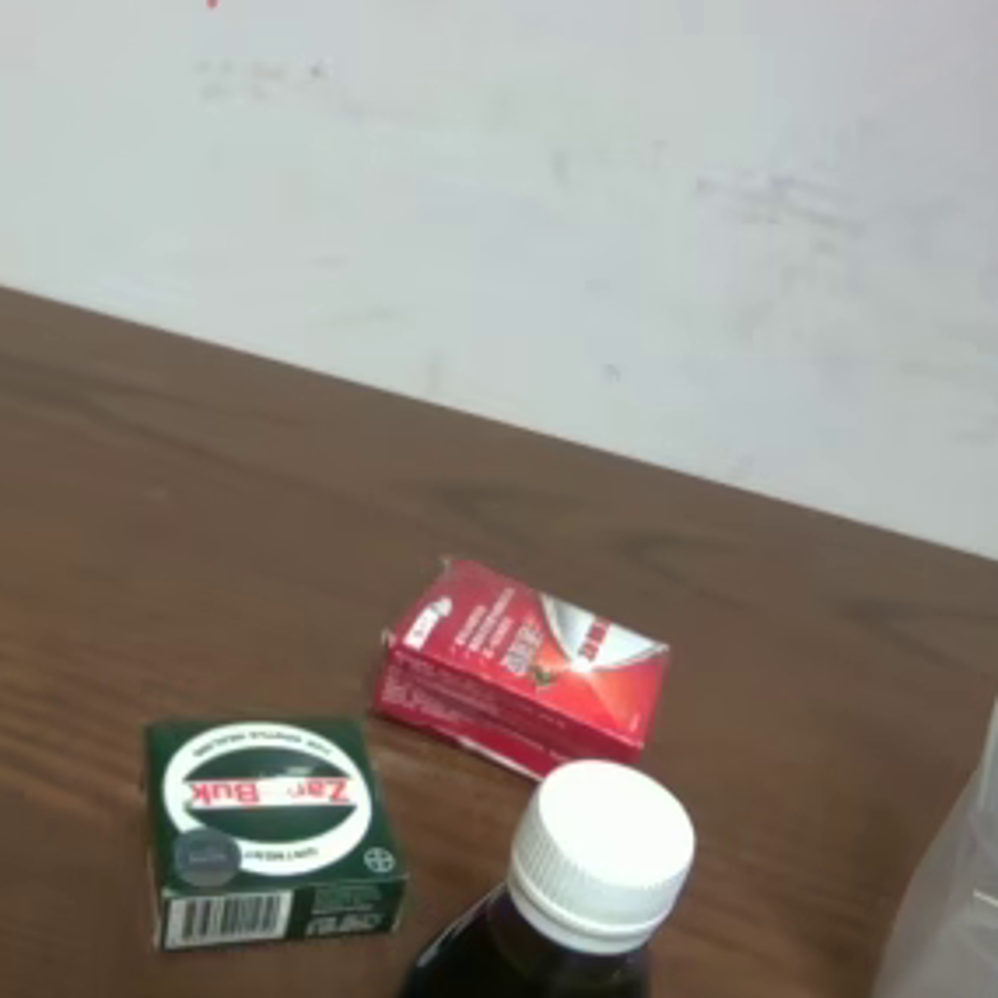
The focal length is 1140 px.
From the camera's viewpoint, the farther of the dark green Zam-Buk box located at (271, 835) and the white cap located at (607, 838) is the dark green Zam-Buk box.
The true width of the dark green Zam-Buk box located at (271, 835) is 6.1 centimeters.
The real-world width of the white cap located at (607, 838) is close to 2.8 centimeters.
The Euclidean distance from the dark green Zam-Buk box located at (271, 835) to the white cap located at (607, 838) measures 12.4 centimeters.
